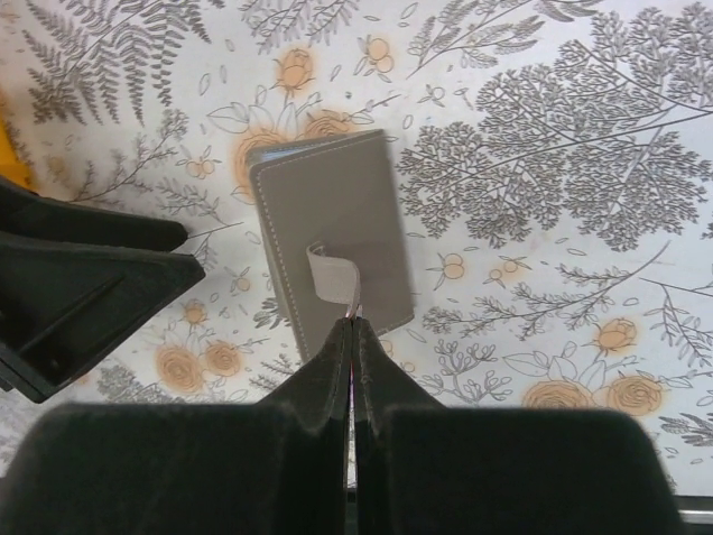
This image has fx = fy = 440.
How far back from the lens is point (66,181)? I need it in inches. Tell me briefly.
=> 11.6 inches from the camera.
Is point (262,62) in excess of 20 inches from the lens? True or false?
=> false
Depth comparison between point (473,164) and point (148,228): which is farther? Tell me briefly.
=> Point (148,228).
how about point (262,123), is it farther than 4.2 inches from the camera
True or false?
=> true
